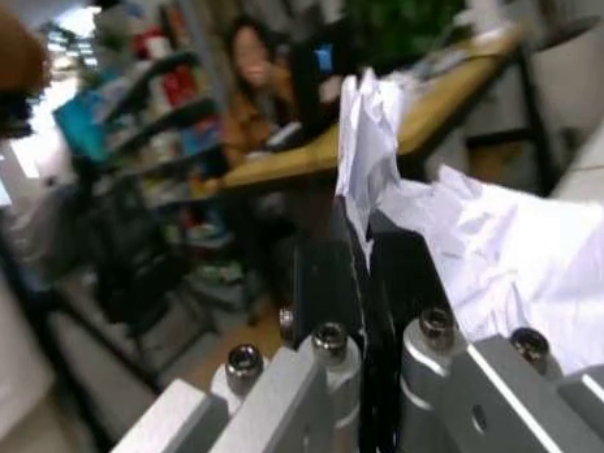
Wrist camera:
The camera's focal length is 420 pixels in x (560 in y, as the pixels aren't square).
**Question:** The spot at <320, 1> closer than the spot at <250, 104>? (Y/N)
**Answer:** N.

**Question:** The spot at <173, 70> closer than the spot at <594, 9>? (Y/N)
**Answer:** N.

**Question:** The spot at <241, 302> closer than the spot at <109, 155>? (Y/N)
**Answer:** Y.

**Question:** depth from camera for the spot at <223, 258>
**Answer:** 2.75 m.

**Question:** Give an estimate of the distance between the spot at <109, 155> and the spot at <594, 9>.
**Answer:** 3.38 m.

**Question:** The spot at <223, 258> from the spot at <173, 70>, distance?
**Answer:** 0.93 m.

